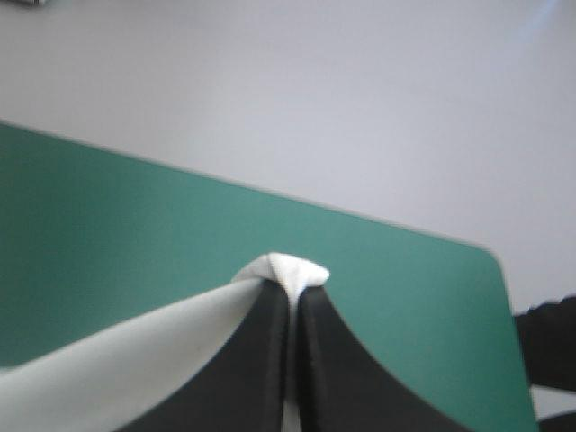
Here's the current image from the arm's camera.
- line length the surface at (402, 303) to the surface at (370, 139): 32.8 cm.
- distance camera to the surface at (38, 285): 46.8 cm.
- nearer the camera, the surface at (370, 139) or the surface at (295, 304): The surface at (295, 304).
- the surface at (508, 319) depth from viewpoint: 60.6 cm.
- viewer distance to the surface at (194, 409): 6.4 cm.
